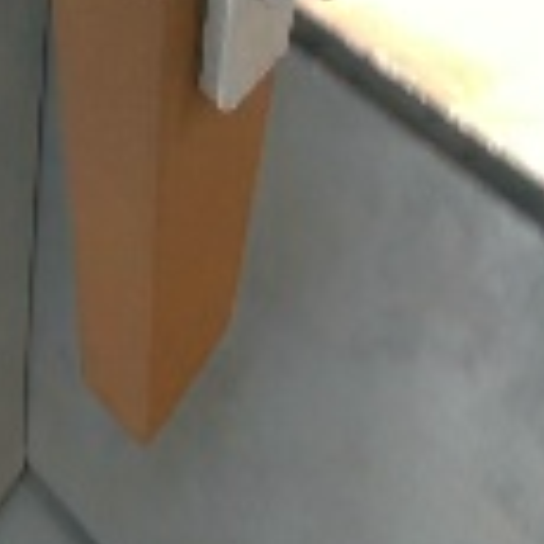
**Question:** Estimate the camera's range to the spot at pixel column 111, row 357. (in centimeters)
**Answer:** approx. 22.4 cm

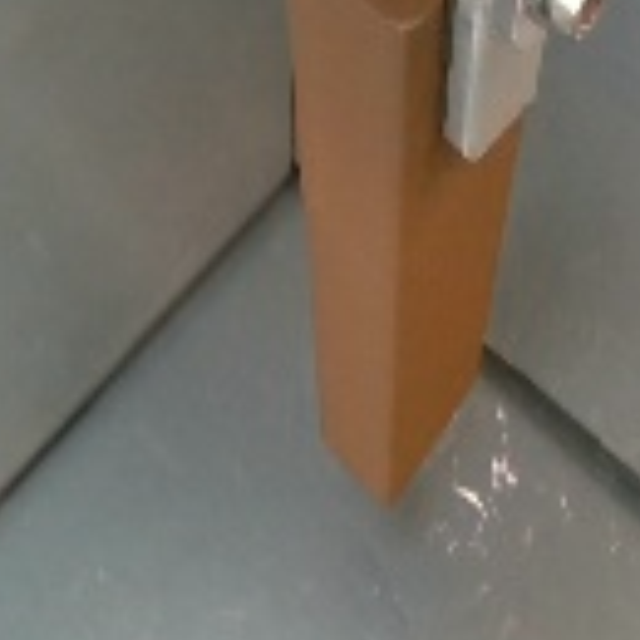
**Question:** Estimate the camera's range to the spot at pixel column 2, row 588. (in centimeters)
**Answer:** approx. 29.2 cm

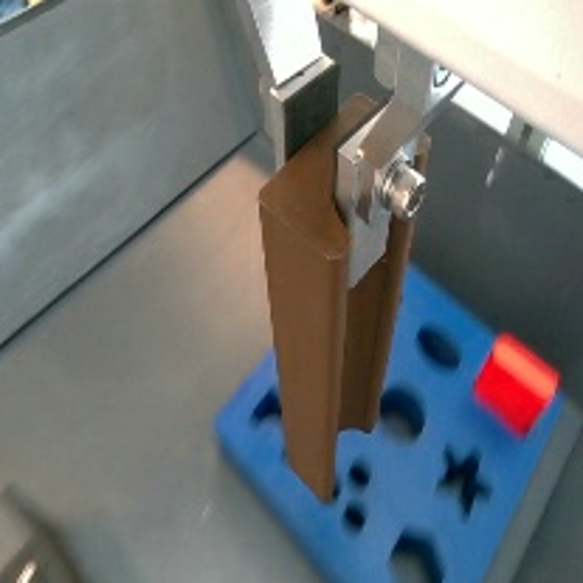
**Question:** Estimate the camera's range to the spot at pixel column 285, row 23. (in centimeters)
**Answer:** approx. 12.3 cm

